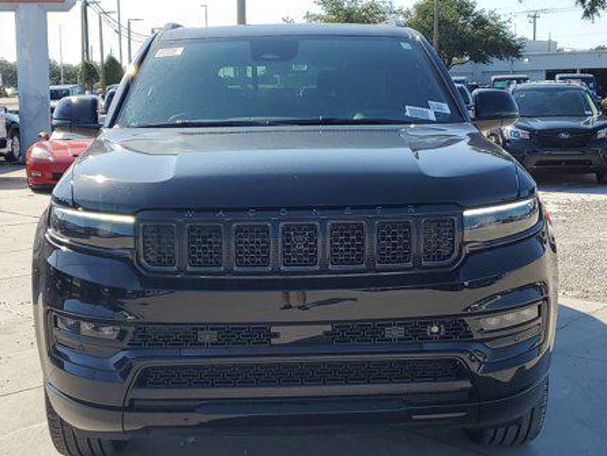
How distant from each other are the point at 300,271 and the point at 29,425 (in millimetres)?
2032

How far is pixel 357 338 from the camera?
10.00ft

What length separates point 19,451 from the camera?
409 cm

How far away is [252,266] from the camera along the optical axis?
304 cm

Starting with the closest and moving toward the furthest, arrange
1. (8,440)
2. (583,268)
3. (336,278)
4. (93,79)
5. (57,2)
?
1. (336,278)
2. (8,440)
3. (583,268)
4. (57,2)
5. (93,79)

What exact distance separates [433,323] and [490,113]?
1940mm

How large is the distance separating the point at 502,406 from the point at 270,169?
1.13 m

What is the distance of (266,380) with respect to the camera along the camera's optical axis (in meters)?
3.03

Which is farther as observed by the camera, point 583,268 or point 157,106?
point 583,268

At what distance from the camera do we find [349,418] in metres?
3.03

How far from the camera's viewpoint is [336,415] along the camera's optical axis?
303 cm

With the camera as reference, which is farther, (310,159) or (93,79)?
(93,79)

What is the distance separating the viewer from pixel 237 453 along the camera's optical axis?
3.97 meters

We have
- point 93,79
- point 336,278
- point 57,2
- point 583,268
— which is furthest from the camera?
point 93,79

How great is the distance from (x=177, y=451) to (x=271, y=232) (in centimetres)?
143

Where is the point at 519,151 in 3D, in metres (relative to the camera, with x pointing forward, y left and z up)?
(15.04, -3.48, 1.23)

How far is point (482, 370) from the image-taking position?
3.08m

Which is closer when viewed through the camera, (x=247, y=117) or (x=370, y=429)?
(x=370, y=429)

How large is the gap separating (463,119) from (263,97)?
0.95 m

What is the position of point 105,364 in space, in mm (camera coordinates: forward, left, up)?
(3061, 653, -449)

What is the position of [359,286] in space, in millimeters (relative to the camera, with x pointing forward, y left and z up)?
(3024, -184, -190)

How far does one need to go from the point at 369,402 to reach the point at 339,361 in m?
0.17

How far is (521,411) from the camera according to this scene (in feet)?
10.5
